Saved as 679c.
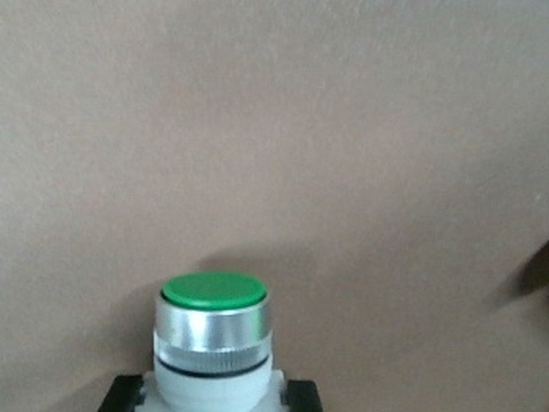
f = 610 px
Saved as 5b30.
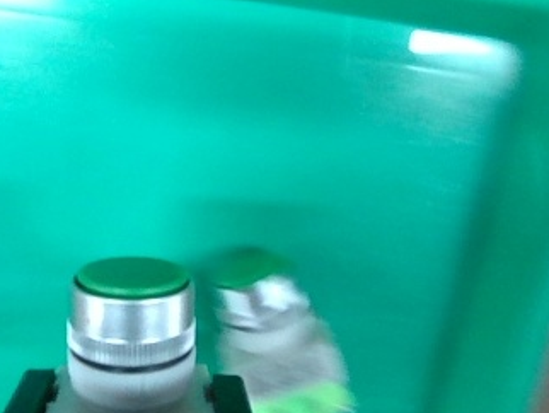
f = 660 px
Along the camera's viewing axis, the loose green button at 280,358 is 22.6 centimetres out.
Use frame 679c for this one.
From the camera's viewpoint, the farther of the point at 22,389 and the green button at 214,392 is the point at 22,389.
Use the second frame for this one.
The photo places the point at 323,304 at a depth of 25.6 centimetres.
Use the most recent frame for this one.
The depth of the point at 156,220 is 23.5 centimetres.
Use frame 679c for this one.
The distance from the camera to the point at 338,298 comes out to 16.7 centimetres.
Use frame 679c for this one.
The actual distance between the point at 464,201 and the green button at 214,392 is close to 8.4 centimetres.
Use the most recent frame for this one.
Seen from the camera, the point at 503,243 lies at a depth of 25.3 centimetres.
